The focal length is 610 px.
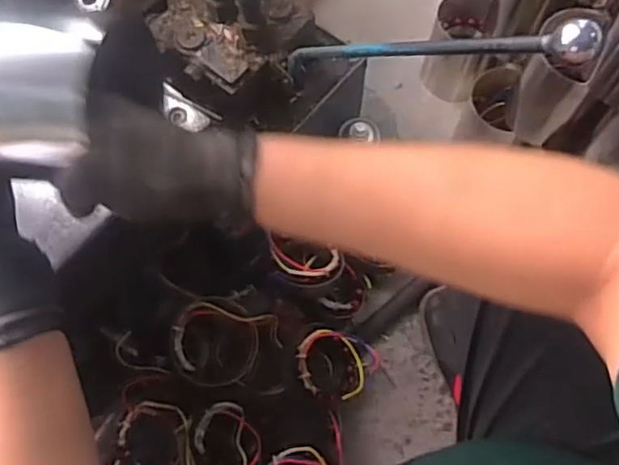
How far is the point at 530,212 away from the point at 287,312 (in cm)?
61.8

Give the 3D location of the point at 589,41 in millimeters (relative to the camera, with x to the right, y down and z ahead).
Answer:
(168, -114, 367)

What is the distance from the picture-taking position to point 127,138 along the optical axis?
0.351 metres

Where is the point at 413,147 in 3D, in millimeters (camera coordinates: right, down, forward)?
(59, -48, 346)

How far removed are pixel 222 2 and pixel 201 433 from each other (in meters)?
0.544

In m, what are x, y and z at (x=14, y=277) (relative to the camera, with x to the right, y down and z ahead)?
(-0.212, 0.032, 0.435)

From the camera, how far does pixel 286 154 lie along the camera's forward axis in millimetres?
358

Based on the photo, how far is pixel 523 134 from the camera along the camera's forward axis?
0.936 m

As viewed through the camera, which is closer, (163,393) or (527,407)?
(527,407)

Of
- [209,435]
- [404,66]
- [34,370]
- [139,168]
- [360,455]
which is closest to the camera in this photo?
[139,168]

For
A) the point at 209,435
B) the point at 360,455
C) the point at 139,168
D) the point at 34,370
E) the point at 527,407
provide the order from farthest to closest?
the point at 360,455 > the point at 209,435 > the point at 527,407 > the point at 34,370 > the point at 139,168

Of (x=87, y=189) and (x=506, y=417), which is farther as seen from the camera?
(x=506, y=417)

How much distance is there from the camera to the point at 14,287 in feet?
1.418

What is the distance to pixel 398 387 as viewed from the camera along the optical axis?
0.943 meters

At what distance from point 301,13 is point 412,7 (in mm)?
535

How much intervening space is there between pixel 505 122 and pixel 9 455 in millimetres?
815

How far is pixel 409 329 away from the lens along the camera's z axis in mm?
972

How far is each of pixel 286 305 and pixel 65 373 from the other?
503 millimetres

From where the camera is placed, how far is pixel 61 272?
83.3cm

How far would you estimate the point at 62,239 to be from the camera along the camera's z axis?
0.568 m

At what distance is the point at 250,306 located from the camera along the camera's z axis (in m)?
0.863

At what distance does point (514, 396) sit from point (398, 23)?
2.865 feet
